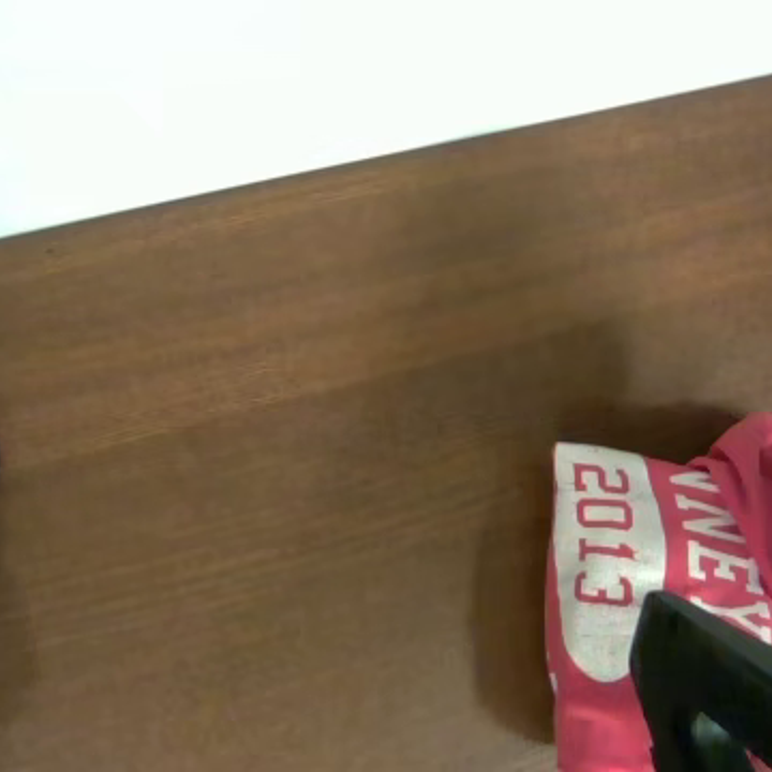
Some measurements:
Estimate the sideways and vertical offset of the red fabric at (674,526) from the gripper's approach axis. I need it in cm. 19.9 cm right, 15.7 cm down
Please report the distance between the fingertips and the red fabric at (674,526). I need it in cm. 34.2 cm
